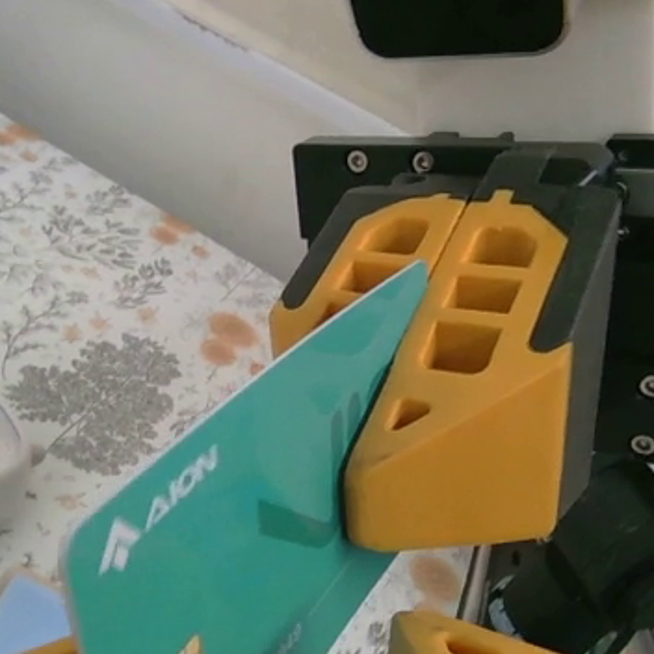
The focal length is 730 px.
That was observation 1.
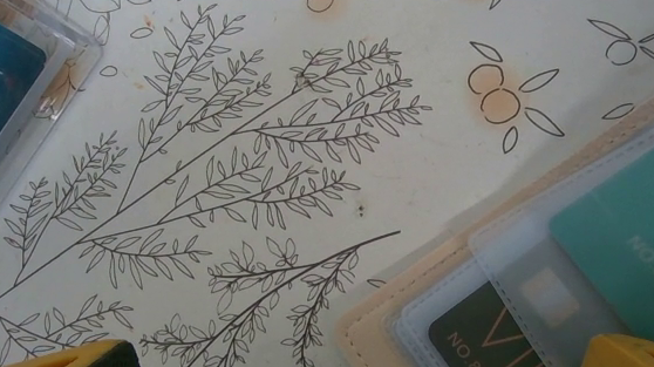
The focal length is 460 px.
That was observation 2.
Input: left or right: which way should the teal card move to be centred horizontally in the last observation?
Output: Left.
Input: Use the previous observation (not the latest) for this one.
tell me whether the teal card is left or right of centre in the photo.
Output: Left.
